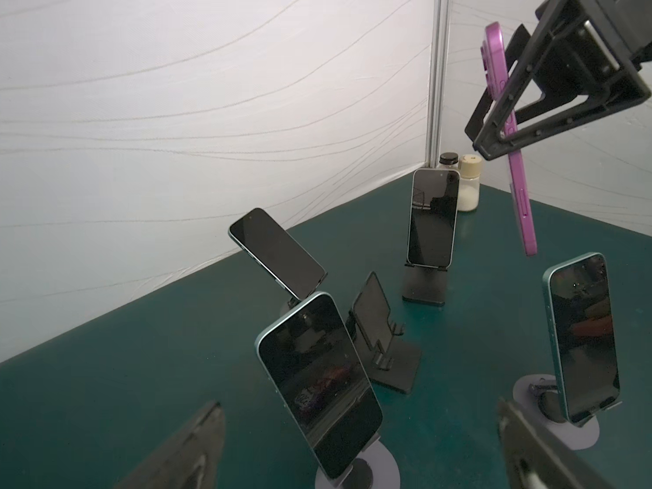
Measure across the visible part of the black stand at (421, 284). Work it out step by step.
Real size ≈ 7.3 cm
Edge pixels: (403, 282), (446, 288)
Size in pixels = √((446 - 403)² + (288 - 282)²) = 43 px
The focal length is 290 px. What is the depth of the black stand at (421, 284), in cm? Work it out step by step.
Distance = focal length × real size / size in pixels = 290 × 7.3 / 43 = 49.2 cm
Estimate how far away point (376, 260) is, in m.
0.586
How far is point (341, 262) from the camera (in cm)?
58.8
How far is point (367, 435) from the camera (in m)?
0.273
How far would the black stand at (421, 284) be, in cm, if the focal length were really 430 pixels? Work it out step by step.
Distance = focal length × real size / size in pixels = 430 × 7.3 / 43 = 73.0 cm
